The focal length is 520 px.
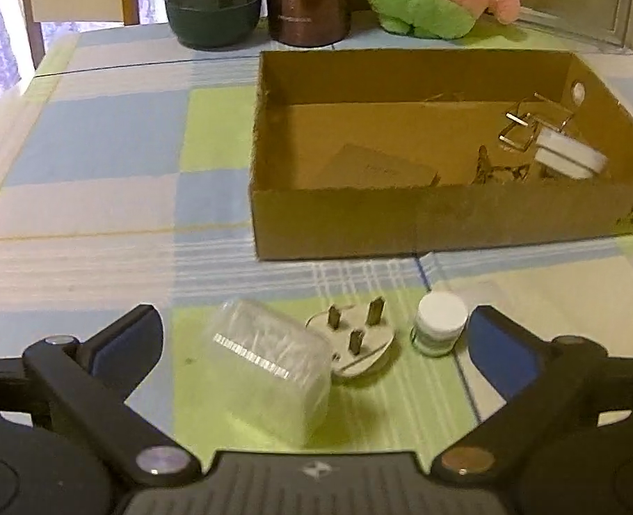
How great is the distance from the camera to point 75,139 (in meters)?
0.462

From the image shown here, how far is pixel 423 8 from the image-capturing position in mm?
569

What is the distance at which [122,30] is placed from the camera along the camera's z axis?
0.640 m

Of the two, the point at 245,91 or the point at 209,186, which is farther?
the point at 245,91

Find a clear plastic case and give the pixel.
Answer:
[268, 370]

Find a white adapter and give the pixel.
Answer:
(570, 158)

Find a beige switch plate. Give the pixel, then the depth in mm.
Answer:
[378,168], 423 mm

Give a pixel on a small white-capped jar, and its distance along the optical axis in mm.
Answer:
[441, 321], 301 mm

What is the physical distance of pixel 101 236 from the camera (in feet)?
1.240

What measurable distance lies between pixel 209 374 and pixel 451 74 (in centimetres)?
37.1

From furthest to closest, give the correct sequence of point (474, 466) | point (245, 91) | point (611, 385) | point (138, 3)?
point (138, 3) > point (245, 91) > point (611, 385) > point (474, 466)

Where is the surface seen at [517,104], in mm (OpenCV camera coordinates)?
(217, -160, 513)

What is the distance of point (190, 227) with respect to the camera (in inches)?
15.30

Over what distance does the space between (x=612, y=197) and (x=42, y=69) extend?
0.641 meters

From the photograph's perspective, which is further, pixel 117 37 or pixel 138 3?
pixel 138 3

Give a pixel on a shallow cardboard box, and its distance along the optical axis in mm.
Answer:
(455,224), 351 mm

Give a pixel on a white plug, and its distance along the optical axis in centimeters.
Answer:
(354,342), 29.1 centimeters

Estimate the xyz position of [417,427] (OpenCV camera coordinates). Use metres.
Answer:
(0.057, 0.099, 0.285)

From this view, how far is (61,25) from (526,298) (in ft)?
4.470

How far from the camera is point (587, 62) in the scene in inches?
23.42

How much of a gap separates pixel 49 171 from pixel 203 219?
0.168 metres

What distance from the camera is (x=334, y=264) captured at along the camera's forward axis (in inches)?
14.57

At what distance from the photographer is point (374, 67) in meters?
0.480
